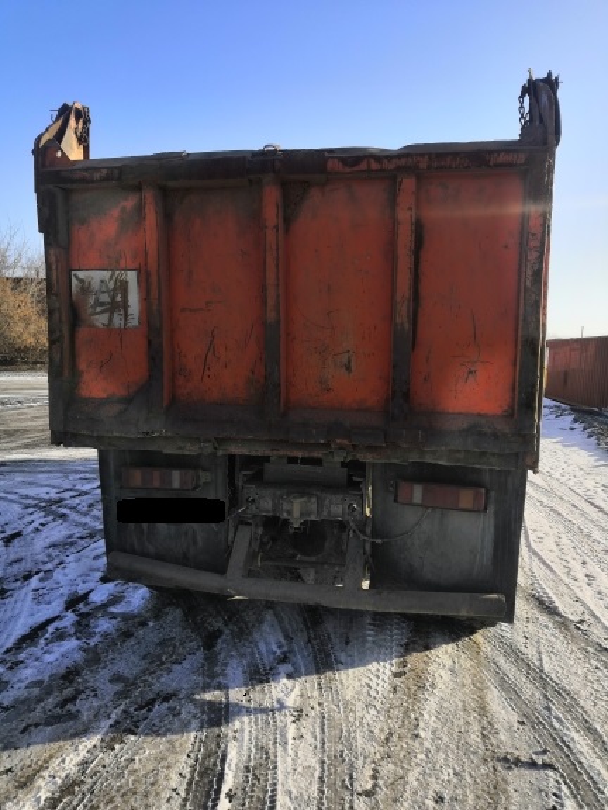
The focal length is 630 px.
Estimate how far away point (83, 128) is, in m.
3.244
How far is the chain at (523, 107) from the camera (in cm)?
288.9
